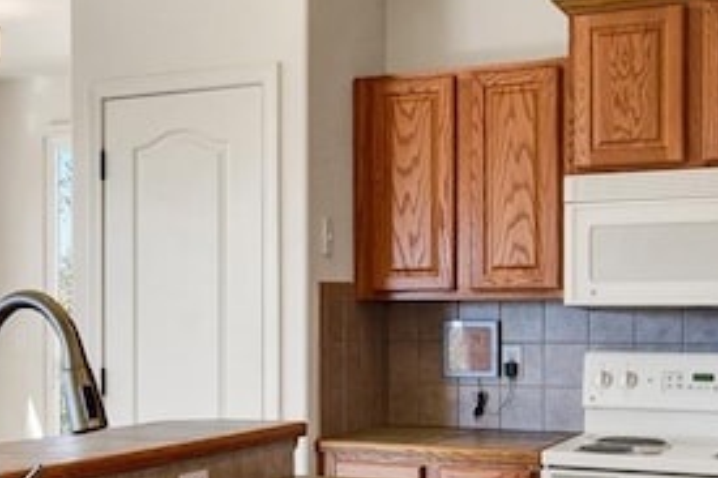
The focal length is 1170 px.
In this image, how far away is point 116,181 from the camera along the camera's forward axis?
4.08m

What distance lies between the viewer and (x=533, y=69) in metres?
3.87

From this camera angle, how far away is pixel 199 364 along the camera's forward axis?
3.88 m

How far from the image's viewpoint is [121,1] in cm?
410

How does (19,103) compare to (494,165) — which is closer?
(494,165)

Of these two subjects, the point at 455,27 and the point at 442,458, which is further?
the point at 455,27

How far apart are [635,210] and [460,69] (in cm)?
80

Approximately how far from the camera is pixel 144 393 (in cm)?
396

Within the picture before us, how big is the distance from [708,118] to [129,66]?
191cm

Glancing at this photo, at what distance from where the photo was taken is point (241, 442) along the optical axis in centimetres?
246

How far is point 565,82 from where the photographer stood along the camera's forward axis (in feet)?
12.5

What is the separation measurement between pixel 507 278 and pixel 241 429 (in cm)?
153

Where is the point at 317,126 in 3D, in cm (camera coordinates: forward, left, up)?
(385, 14, 36)

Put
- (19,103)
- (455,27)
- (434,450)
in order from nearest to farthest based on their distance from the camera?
(434,450) < (455,27) < (19,103)

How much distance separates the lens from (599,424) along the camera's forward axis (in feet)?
12.8

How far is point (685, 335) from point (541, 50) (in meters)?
1.08

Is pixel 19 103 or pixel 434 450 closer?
pixel 434 450

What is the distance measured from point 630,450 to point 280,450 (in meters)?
1.28

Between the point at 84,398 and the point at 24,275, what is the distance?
5.56m

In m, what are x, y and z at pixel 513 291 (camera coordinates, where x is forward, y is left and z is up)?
(3.87, -0.50, -0.17)

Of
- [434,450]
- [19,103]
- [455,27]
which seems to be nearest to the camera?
[434,450]

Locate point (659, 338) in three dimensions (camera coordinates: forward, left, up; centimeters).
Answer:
(392, -98, -33)

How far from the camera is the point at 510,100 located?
389cm
